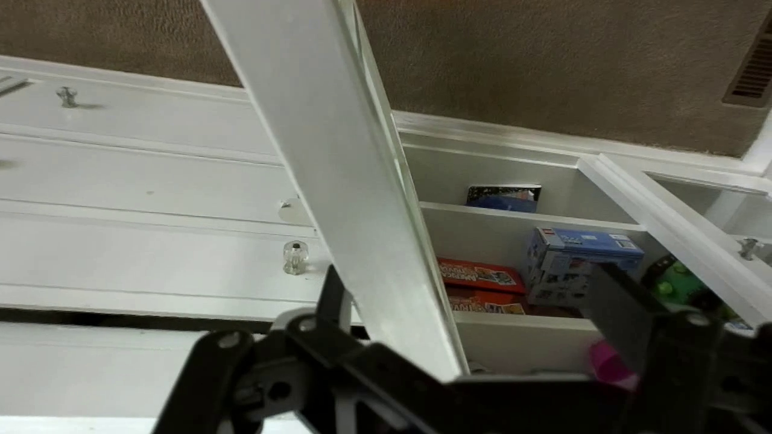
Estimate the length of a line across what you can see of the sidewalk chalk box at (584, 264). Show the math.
Actual size ≈ 15.1 cm
Endpoints: (581, 306), (587, 231)
Size in pixels = √((587 - 581)² + (306 - 231)²) = 75 px
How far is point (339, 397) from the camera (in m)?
0.10
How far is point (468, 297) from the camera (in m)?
0.79
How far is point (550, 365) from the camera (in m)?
0.60
